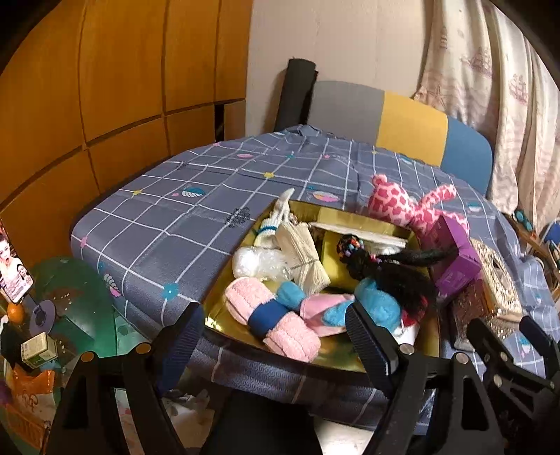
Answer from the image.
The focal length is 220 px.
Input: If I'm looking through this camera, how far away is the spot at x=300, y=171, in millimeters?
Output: About 615mm.
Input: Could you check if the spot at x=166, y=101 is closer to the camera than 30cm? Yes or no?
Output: No.
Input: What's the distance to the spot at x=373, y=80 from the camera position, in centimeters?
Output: 90.0cm or so.
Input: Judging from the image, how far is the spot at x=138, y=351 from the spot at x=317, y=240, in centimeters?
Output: It's about 30.9cm.
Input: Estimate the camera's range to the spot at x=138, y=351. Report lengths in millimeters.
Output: I'd estimate 66mm.
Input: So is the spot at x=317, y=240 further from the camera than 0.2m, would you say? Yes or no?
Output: Yes.
